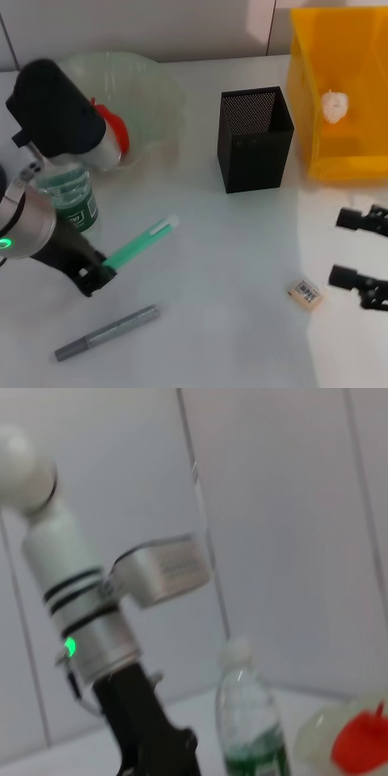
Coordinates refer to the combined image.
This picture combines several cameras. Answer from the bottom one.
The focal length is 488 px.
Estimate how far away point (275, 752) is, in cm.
43.7
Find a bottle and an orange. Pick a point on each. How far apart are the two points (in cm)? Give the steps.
Bottle: pixel (247, 719), depth ≈ 44.0 cm
Orange: pixel (368, 740), depth ≈ 47.4 cm
Offset across the image ≈ 12.5 cm
Depth offset = 47.4 - 44.0 = 3.4 cm
Distance = √(offset across the image² + depth offset²) = √(12.5² + 3.4²) = 13.0 cm
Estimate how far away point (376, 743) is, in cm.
46.7
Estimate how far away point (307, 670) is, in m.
0.848
